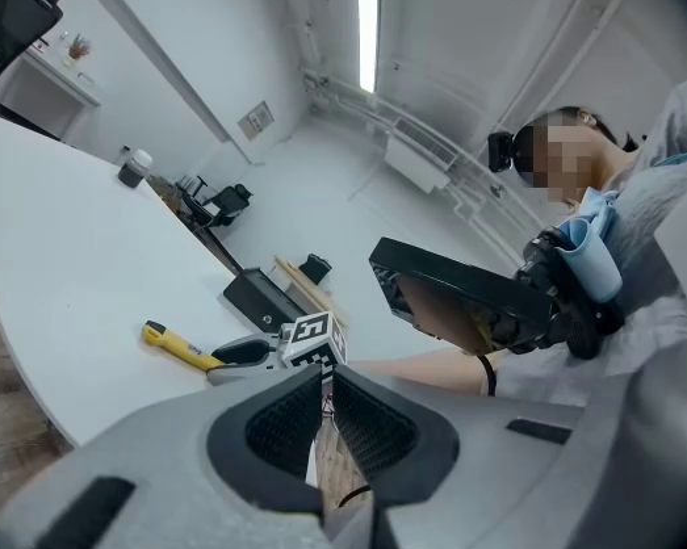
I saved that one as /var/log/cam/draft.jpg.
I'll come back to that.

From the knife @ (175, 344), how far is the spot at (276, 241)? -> approx. 2.90 m
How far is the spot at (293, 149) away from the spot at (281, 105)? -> approx. 0.77 m
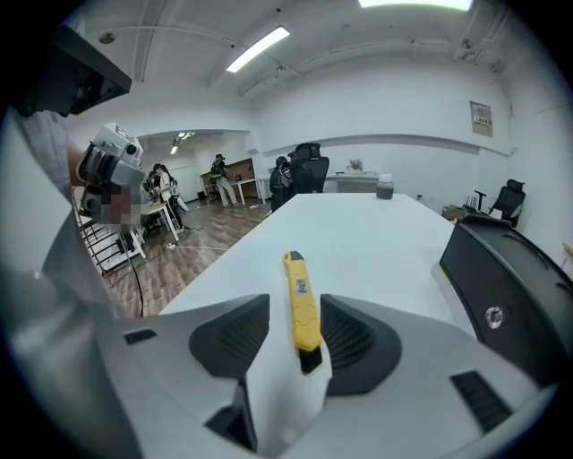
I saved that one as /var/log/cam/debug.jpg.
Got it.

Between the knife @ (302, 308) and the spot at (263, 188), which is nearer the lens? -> the knife @ (302, 308)
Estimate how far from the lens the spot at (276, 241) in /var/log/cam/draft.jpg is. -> approx. 2.92 m
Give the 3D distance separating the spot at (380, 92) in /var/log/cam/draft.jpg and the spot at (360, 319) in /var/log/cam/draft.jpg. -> approx. 3.30 m
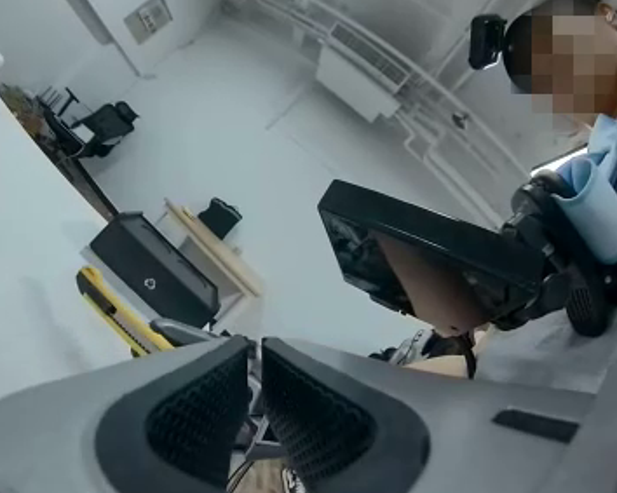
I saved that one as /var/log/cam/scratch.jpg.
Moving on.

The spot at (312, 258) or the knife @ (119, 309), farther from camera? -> the spot at (312, 258)
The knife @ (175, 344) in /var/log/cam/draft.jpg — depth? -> approx. 0.20 m
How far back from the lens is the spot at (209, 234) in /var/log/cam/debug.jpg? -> approx. 2.27 m
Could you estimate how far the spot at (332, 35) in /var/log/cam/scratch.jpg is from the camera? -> approx. 2.07 m
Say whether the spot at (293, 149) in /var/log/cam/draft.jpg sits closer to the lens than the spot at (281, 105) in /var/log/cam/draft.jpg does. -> no
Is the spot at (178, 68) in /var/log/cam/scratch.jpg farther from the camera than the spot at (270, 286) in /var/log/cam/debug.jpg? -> yes
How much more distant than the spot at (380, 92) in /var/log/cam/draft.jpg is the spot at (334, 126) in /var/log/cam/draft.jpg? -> approx. 0.84 m
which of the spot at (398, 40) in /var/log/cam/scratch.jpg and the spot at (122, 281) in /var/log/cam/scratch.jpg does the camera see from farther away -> the spot at (398, 40) in /var/log/cam/scratch.jpg
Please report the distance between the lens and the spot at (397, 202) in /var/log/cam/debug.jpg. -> approx. 0.46 m
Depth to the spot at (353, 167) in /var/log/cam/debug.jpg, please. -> approx. 2.09 m
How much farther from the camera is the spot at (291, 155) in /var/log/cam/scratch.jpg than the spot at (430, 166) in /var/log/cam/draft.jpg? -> 0.58 m
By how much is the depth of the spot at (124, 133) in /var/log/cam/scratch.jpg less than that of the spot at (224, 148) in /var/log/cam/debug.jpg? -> 2.25 m
